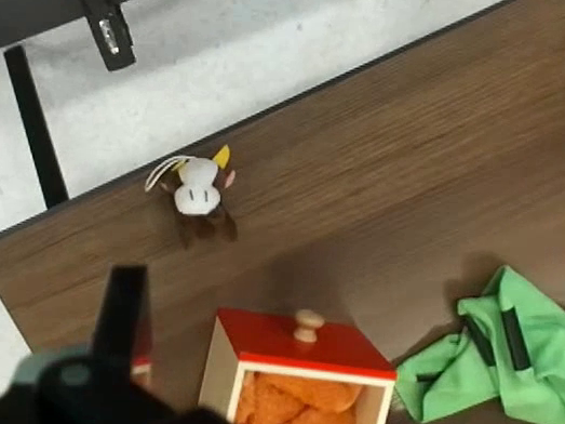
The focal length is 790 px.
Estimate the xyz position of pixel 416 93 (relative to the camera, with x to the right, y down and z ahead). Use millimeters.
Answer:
(100, -89, 604)

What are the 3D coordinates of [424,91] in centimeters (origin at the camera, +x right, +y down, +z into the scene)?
(10.6, -9.1, 60.5)

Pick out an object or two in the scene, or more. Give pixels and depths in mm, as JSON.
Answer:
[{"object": "towel", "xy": [515, 361], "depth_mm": 656}]

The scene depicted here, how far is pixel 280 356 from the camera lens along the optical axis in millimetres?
557

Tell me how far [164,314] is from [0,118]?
2.484ft

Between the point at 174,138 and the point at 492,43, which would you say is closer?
the point at 492,43

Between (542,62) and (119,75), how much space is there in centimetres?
79.7

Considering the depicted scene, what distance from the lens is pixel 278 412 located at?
0.618m

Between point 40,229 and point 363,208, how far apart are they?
0.248m

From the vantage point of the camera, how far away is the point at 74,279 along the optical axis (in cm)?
59.6

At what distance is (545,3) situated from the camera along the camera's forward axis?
602 mm

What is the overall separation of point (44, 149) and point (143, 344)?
1033 mm

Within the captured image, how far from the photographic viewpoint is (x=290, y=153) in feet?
1.967

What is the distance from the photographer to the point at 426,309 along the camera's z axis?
2.189 feet

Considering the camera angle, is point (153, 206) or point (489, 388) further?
point (489, 388)

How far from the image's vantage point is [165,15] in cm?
124.6

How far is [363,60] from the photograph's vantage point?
4.394ft

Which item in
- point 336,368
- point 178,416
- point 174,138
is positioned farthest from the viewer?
point 174,138
